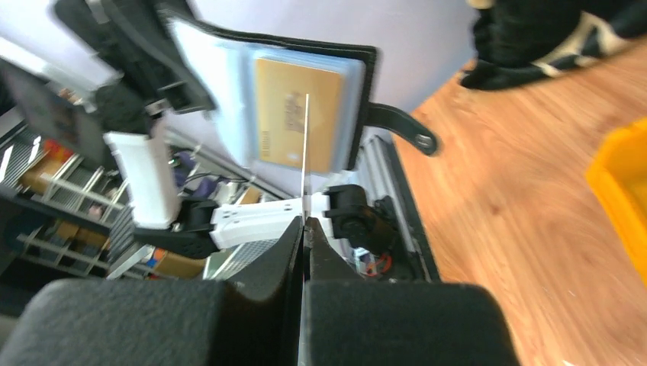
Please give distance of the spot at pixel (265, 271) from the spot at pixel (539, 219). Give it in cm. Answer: about 44.2 centimetres
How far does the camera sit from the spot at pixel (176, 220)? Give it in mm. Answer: about 529 millimetres
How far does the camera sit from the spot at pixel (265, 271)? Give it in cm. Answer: about 8.4 centimetres
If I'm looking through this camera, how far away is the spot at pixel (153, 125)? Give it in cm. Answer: about 40.2 centimetres
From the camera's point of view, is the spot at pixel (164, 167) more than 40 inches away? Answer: no
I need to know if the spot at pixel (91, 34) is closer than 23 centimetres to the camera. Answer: no
